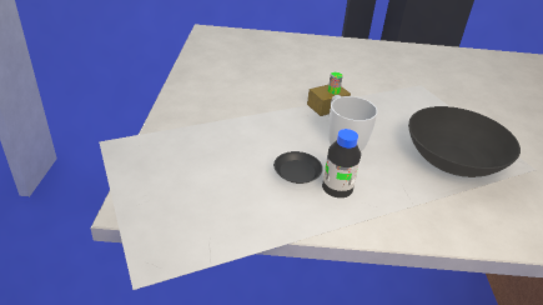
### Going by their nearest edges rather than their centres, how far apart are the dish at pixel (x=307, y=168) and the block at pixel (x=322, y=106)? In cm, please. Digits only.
14

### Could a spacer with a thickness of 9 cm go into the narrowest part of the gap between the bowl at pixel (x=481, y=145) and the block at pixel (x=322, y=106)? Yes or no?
yes

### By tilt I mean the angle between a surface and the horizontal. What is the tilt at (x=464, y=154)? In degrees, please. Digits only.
2

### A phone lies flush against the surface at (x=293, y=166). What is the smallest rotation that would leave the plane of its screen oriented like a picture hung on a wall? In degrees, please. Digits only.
89

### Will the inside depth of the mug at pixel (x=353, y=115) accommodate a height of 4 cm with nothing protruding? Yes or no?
yes

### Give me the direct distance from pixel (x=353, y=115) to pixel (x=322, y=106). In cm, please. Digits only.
7

